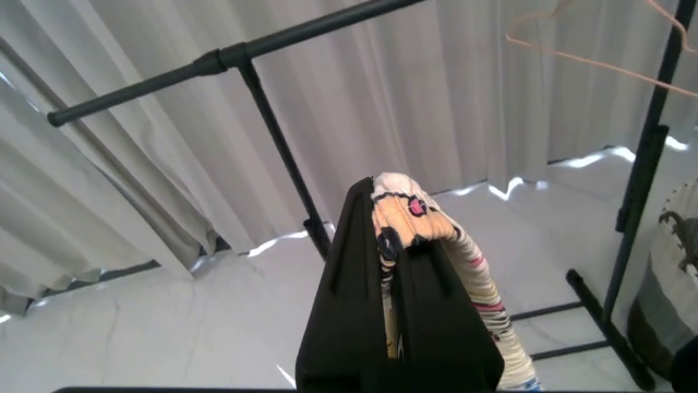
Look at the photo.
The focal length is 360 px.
<question>What's the z-distance of the surface at [146, 239] from the camera?</question>
<answer>5.5 ft.</answer>
<question>Which has the larger distance to the camera, the surface at [632, 108] or the surface at [668, 205]?</question>
<answer>The surface at [632, 108].</answer>
<question>For my depth test, please say which of the surface at [267, 245] and the surface at [596, 185] is the farther object.</question>
<answer>The surface at [267, 245].</answer>
<question>Which sits further from the lens, the surface at [245, 237] or the surface at [97, 199]?</question>
<answer>The surface at [245, 237].</answer>
<question>What distance is there between the surface at [97, 199] and the surface at [668, 205]?</question>
<answer>6.6 ft.</answer>
